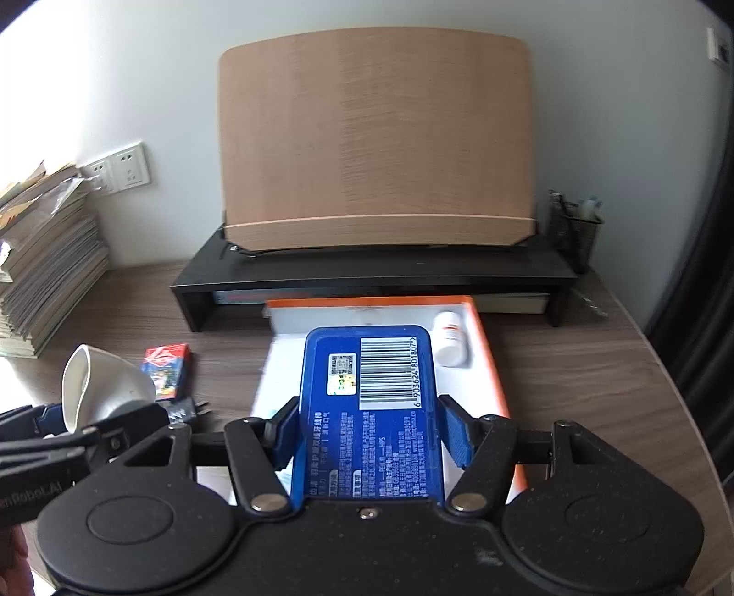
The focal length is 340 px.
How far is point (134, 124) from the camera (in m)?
0.42
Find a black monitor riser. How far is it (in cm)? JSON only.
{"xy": [367, 268], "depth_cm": 37.1}
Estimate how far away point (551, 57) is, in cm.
34.5
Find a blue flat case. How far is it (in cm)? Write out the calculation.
Pixel: (369, 408)
Endpoints: (300, 417), (434, 413)
Size in pixels = sqrt((434 - 300)^2 + (417 - 413)^2) = 134 px
True size ≈ 4.8 cm
Distance from the camera = focal length * true size / size in pixels = 340 * 4.8 / 134 = 12.2 cm
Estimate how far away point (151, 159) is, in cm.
46.9
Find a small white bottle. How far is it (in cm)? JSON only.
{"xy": [450, 339], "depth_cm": 33.8}
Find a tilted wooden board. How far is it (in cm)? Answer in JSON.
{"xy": [376, 138], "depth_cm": 35.2}
